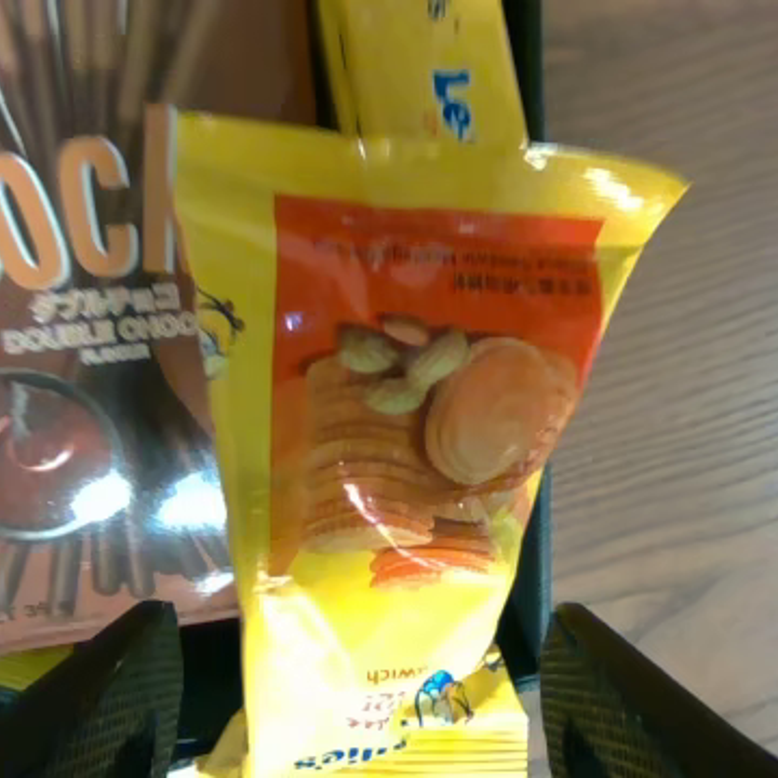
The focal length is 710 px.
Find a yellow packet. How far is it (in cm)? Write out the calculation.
Pixel: (420, 61)
Endpoints: (327, 72), (513, 72)
Apparent span = 513 - 327 = 186 px
Real span ≈ 2.9 cm
Distance = focal length × real span / apparent span = 710 × 2.9 / 186 = 11.1 cm
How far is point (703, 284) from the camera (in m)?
0.220
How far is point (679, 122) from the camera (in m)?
0.205
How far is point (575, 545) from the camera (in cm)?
23.4
